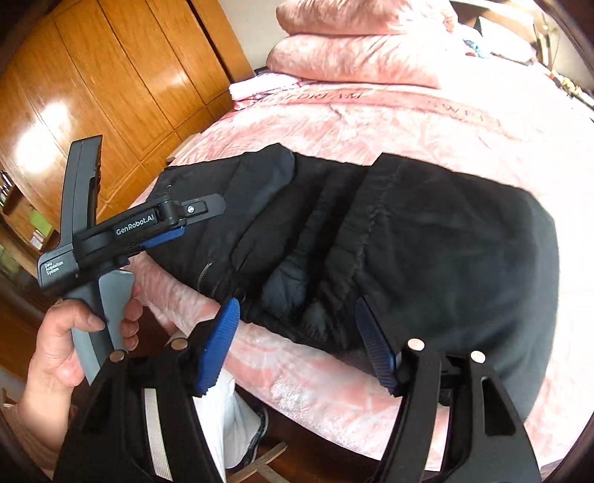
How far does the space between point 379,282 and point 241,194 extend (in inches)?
8.46

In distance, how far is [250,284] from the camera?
22.4 centimetres

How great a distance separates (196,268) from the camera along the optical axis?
26.0 centimetres

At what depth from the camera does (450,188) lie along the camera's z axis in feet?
0.557

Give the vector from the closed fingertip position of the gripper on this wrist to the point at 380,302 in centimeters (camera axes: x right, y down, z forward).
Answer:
(5.9, 0.7, 2.8)

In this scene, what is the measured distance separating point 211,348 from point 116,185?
171.8 centimetres

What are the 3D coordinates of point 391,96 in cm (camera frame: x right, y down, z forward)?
(22.9, -36.1, 43.8)

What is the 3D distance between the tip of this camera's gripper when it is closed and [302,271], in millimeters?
66

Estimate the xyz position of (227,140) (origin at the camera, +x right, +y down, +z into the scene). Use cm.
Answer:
(-19.5, -28.5, 56.2)

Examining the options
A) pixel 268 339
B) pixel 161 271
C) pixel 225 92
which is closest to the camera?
pixel 268 339

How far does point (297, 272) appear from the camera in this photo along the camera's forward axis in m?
0.194

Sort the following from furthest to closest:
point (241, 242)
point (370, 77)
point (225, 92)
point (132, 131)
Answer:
point (225, 92) > point (132, 131) > point (370, 77) > point (241, 242)

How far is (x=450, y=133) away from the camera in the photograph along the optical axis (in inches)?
11.78

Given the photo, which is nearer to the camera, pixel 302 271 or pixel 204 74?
pixel 302 271

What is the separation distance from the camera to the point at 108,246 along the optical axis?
0.333 feet

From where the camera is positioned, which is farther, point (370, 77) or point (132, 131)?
point (132, 131)

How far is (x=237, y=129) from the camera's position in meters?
0.589

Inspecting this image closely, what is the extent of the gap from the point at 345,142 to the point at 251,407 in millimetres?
673

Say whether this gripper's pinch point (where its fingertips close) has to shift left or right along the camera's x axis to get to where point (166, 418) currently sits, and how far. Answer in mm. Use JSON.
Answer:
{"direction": "left", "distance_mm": 37}

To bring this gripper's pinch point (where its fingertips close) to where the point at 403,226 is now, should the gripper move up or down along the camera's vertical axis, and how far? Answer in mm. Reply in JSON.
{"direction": "up", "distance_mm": 50}

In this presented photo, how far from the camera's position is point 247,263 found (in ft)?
0.779

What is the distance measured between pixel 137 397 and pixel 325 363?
15.8cm

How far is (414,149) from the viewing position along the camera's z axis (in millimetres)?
300

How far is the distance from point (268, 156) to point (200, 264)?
182 millimetres

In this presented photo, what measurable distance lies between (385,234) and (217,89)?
7.185ft

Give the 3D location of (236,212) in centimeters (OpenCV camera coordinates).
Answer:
(-8.0, -4.0, 28.5)

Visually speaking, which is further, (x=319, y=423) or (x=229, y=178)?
(x=229, y=178)
